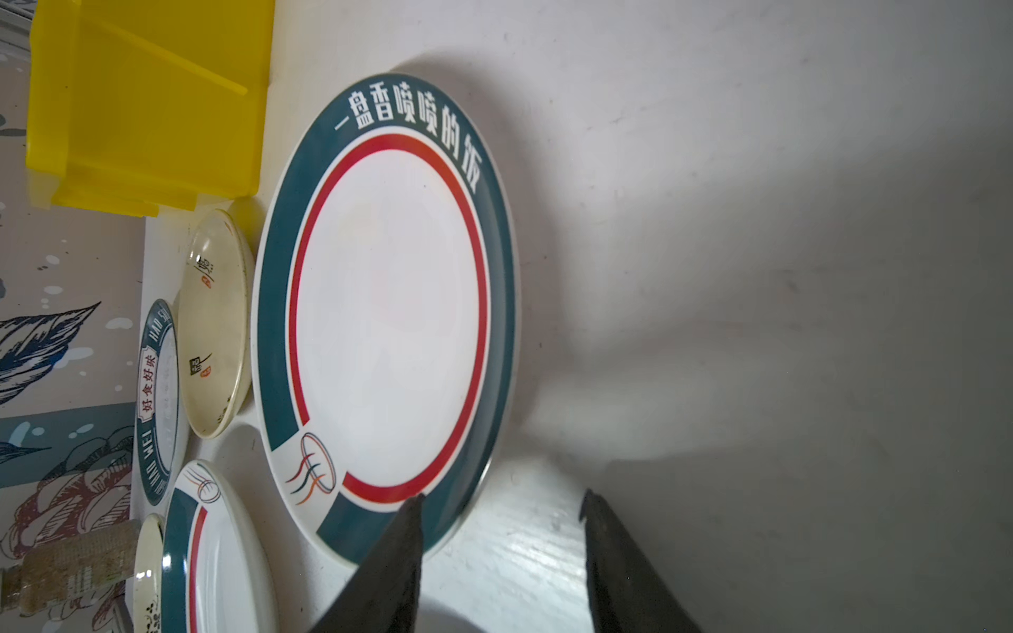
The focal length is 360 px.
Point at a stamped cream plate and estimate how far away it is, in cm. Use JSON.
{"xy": [216, 288], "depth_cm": 29.0}
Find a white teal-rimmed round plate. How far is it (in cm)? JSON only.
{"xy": [385, 341], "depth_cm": 14.7}
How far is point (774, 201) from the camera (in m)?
0.08
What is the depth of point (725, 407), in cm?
8.0
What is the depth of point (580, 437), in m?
0.10
